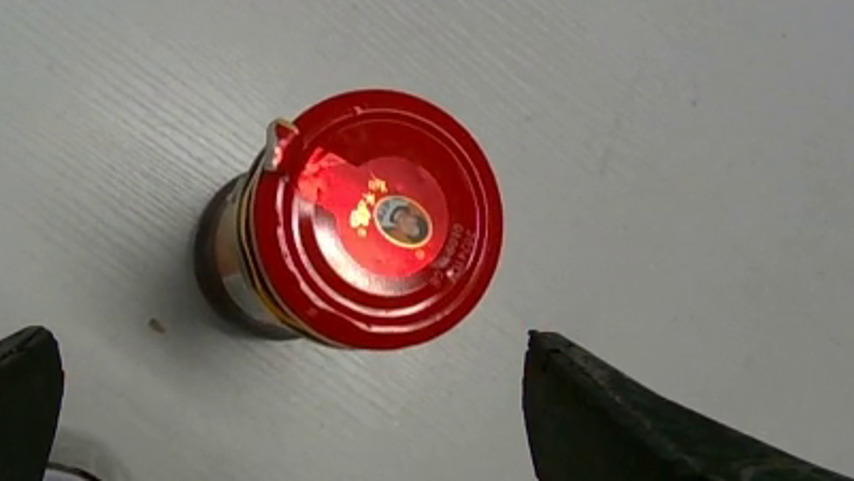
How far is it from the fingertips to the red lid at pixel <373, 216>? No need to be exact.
6 centimeters

